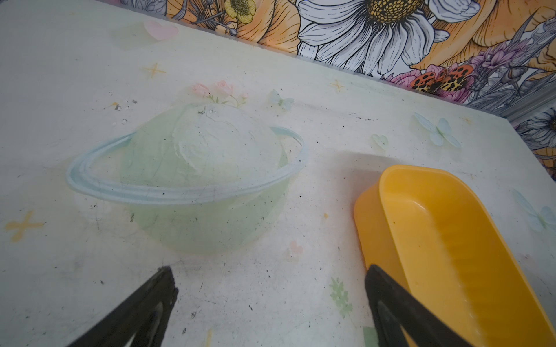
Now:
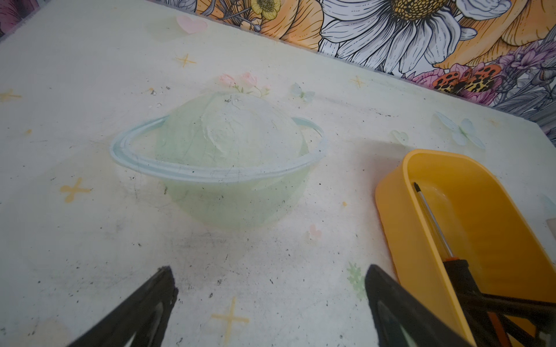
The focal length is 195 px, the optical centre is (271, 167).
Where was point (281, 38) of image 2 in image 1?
[258, 42]
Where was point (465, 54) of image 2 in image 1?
[439, 55]
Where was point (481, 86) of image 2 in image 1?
[456, 85]
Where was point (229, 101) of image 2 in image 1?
[203, 113]
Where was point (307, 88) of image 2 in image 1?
[286, 95]
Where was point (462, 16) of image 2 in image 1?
[435, 18]
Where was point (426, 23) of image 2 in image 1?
[401, 26]
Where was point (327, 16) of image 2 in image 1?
[303, 19]
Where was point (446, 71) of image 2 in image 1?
[422, 72]
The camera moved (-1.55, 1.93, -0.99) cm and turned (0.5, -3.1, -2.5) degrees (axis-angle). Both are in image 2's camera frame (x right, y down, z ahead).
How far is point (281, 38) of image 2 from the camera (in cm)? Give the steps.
In image 1: (258, 42)
Lens distortion: small, but non-square pixels can throw off triangulation
Depth ≈ 44.1 cm
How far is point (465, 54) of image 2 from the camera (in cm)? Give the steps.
In image 1: (439, 55)
Lens distortion: small, but non-square pixels can throw off triangulation
Depth ≈ 44.7 cm
